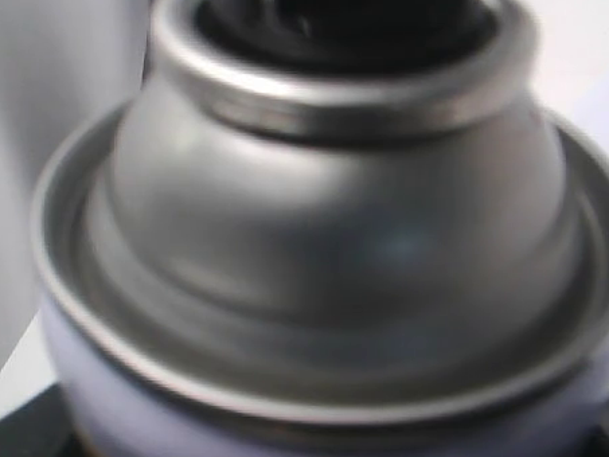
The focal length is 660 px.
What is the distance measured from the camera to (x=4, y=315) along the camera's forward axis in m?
0.810

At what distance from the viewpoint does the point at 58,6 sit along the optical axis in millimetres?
640

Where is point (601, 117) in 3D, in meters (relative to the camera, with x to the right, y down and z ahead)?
(0.102, -0.038, 0.225)

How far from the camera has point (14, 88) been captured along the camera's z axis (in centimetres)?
66.4

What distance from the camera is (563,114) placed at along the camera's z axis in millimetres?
237

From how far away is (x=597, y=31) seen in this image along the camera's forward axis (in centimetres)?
23.6

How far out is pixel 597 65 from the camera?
23.3cm

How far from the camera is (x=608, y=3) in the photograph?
236 millimetres

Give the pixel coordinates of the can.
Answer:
(334, 238)

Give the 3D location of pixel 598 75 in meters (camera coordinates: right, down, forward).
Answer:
(0.103, -0.053, 0.231)

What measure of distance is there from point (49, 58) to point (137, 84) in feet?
0.305

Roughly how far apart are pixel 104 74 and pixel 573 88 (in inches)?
22.18

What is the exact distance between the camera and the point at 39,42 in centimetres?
65.1

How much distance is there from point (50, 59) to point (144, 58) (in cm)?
9.3
